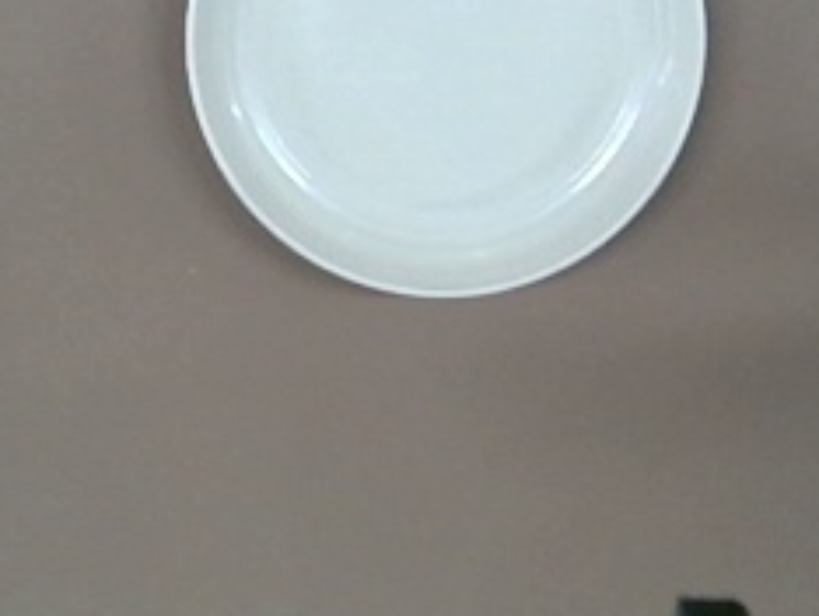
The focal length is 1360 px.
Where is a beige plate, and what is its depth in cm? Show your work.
Pixel: (446, 40)
Edge pixels: (187, 38), (708, 38)
Size in the image = 708 - 187 = 521 px
True size: about 19.9 cm
Distance from the camera = focal length * true size / size in the image = 1360 * 19.9 / 521 = 51.9 cm
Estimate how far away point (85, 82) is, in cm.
54.6
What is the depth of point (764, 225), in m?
0.55
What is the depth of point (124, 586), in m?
0.58
